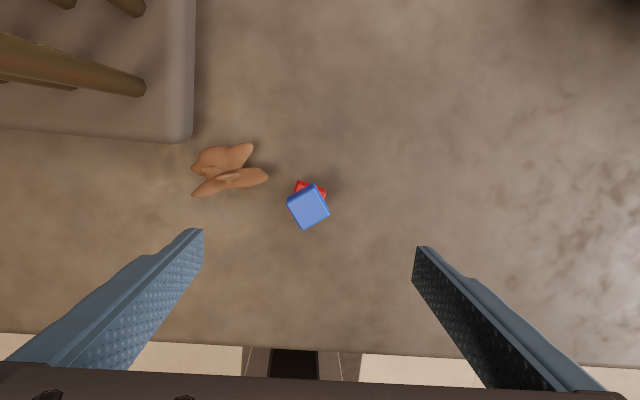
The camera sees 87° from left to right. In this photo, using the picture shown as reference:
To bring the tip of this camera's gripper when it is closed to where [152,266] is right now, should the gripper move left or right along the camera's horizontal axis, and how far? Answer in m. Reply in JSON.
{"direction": "left", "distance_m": 0.065}

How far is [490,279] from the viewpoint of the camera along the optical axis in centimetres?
41.3

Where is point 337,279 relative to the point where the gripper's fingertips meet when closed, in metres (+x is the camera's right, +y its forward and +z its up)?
(0.027, 0.198, -0.061)

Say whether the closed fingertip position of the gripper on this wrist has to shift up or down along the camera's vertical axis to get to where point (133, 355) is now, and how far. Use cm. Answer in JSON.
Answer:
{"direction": "down", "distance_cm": 2.1}

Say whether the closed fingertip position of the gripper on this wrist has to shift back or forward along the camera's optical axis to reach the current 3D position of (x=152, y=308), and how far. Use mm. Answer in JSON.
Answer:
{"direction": "back", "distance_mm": 73}

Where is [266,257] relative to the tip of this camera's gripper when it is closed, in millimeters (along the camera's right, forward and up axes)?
(-57, 188, -33)

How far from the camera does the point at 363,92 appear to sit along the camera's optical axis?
1.182 feet

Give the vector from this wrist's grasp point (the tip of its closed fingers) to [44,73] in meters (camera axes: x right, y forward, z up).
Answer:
(-0.148, -0.018, 0.105)

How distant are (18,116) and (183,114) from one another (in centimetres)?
14.3

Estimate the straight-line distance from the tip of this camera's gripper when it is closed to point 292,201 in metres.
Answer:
0.12

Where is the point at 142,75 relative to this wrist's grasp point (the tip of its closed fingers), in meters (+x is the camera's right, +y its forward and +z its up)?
(-0.153, 0.095, 0.146)

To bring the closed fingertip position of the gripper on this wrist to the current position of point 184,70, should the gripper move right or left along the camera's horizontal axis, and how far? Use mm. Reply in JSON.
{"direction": "left", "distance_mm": 120}

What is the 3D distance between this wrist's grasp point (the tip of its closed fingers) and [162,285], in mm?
89

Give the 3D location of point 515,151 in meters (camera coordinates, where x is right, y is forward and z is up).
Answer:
(0.222, 0.381, 0.055)

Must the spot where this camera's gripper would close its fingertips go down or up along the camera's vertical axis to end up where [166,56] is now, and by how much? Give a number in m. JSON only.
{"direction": "up", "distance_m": 0.162}

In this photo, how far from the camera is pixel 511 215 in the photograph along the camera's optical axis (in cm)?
39.7

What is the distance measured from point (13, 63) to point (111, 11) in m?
0.16

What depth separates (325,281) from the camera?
0.40 m

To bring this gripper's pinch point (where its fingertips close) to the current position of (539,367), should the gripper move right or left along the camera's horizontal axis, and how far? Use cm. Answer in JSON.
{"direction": "right", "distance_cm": 7.2}

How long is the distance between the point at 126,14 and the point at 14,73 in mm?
149
